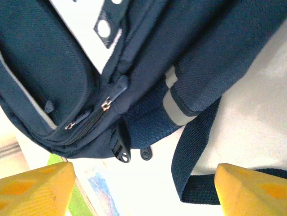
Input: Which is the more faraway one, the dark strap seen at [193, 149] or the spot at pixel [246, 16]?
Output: The dark strap seen at [193, 149], by depth.
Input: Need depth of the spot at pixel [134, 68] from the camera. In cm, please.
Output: Its depth is about 15.5 cm.
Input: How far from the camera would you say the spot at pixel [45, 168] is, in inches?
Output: 3.3 in.
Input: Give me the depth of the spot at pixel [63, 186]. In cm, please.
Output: It's roughly 8.4 cm from the lens.
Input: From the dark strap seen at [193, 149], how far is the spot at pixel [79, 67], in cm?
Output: Estimated: 13.5 cm.
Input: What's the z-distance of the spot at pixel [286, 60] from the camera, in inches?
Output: Estimated at 4.2 in.
